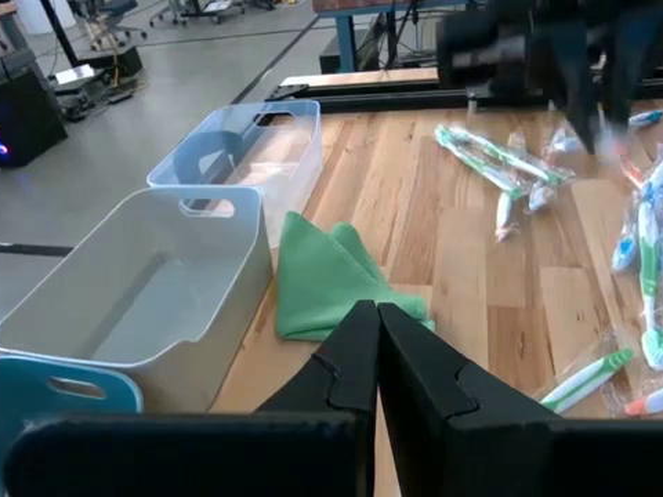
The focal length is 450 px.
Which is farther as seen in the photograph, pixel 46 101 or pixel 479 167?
pixel 46 101

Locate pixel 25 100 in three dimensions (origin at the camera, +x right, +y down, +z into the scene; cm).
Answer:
(-210.1, -102.0, 306.7)

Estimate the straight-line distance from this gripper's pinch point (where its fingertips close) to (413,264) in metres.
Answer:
0.309

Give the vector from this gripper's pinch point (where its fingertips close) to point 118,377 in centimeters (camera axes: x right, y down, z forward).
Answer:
(-13.1, 5.3, 14.2)

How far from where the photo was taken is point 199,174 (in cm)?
55.2

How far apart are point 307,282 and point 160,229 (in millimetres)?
165

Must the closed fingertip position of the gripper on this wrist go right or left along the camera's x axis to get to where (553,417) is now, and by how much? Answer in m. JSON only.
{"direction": "right", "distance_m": 0.017}

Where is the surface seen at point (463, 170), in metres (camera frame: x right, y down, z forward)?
(0.155, -0.091, 0.522)

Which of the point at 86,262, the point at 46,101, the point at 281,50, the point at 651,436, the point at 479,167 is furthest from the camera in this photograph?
the point at 281,50

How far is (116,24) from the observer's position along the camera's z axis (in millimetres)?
5462

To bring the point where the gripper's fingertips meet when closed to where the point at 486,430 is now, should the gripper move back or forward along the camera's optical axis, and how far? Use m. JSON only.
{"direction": "back", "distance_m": 0.062}

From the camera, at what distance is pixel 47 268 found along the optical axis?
204.1 centimetres

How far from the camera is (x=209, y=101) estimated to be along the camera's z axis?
3559 millimetres

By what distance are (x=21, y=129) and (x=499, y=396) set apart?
148.88 inches

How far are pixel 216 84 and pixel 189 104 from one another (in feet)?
1.308

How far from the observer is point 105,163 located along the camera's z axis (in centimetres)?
289.8

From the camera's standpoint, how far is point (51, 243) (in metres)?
2.216

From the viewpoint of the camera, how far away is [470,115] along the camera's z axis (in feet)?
2.081

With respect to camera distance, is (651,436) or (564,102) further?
(564,102)

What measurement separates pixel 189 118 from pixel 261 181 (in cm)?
305.0

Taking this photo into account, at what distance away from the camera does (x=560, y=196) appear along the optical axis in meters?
0.454

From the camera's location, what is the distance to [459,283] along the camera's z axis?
38.3 cm

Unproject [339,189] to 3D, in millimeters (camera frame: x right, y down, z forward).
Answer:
(9, -69, 531)

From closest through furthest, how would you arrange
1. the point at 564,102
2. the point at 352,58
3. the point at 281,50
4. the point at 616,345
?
1. the point at 564,102
2. the point at 616,345
3. the point at 352,58
4. the point at 281,50

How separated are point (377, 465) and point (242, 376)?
123 millimetres

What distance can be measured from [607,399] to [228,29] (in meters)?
5.928

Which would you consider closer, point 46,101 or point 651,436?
point 651,436
